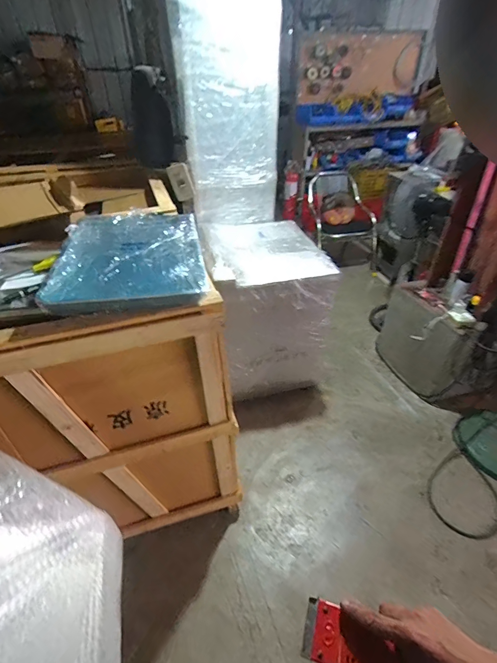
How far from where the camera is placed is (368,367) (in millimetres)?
2200

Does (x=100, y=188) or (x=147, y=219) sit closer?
(x=147, y=219)

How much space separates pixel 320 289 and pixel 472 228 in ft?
2.731

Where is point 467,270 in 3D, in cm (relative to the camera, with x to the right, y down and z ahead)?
(126.9, -35.4, 201.4)

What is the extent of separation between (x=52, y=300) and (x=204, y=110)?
4.131 feet

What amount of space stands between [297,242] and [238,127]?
61.6cm

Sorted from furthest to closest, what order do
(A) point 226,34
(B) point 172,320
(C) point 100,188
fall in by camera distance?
(C) point 100,188 → (A) point 226,34 → (B) point 172,320

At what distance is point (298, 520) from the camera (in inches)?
58.54

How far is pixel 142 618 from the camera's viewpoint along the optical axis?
122.2 centimetres

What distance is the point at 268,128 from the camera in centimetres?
171.0

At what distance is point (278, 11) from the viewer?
1426 millimetres

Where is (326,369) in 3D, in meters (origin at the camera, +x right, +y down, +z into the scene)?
(0.485, 0.239, 2.153)

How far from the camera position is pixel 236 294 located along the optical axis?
148.0 centimetres

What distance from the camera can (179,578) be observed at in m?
1.329

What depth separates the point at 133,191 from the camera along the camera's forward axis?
6.293 feet

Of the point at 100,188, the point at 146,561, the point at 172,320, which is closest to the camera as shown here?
the point at 172,320

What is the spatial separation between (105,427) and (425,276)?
199.8cm

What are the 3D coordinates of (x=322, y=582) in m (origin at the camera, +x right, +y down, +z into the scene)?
(0.274, 0.932, 1.291)

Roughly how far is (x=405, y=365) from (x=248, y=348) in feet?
3.248

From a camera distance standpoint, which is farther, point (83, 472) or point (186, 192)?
point (186, 192)

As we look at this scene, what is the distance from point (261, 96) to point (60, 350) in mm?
1464

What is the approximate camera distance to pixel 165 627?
1221 mm

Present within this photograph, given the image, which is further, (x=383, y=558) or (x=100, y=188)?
(x=100, y=188)
